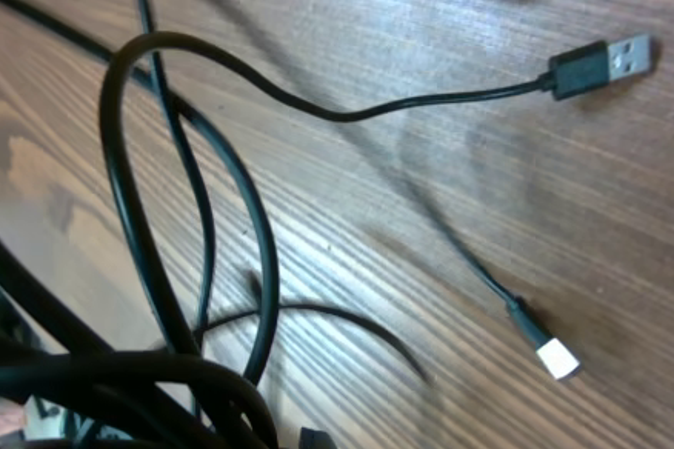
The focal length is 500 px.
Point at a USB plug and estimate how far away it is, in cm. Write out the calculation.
Location: (594, 65)
Opposite edges: (592, 43), (606, 85)
Size in the image = sqrt((606 - 592)^2 + (85 - 43)^2) = 44 px
Physical size ≈ 1.5 cm
Distance from the camera = focal length * physical size / size in the image = 500 * 1.5 / 44 = 17.0 cm
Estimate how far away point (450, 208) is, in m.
0.213
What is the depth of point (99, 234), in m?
0.407
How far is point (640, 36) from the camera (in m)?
0.161
